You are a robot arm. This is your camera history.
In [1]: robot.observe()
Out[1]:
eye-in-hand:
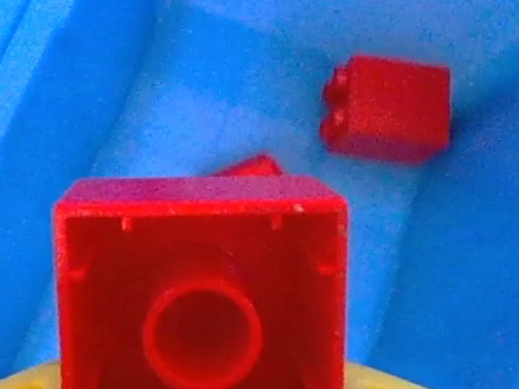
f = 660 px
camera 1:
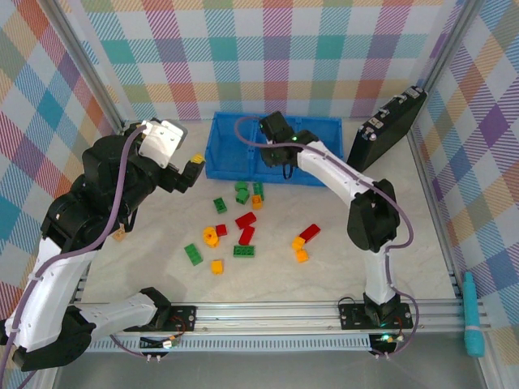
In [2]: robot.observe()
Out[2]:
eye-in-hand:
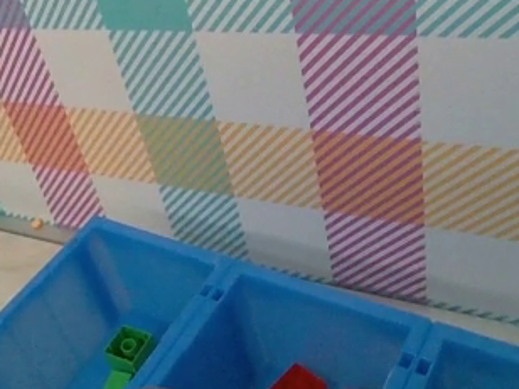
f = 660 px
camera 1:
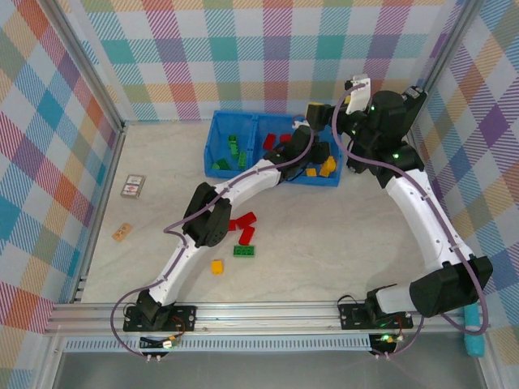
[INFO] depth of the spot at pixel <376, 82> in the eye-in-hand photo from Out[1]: 25 centimeters
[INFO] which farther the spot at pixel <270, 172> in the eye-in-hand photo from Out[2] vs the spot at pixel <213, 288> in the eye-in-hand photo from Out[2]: the spot at pixel <270, 172> in the eye-in-hand photo from Out[2]
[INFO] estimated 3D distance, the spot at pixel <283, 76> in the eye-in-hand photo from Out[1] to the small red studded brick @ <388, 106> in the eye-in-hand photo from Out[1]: 5 centimeters
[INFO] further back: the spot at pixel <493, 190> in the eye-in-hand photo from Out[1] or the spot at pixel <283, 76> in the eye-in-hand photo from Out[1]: the spot at pixel <283, 76> in the eye-in-hand photo from Out[1]
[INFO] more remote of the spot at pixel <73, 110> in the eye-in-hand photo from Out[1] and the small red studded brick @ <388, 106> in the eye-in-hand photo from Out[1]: the small red studded brick @ <388, 106> in the eye-in-hand photo from Out[1]
